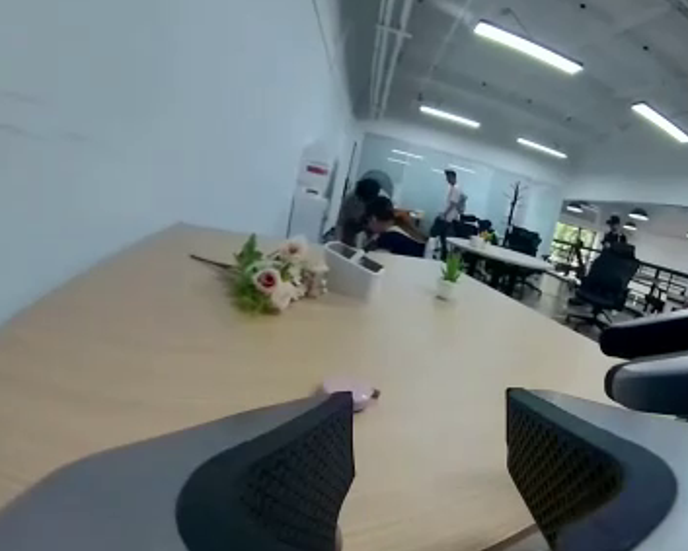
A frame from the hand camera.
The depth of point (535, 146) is 4.35 metres.
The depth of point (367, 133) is 4.93 metres.
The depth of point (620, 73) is 2.35 metres.
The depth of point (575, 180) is 4.27 metres.
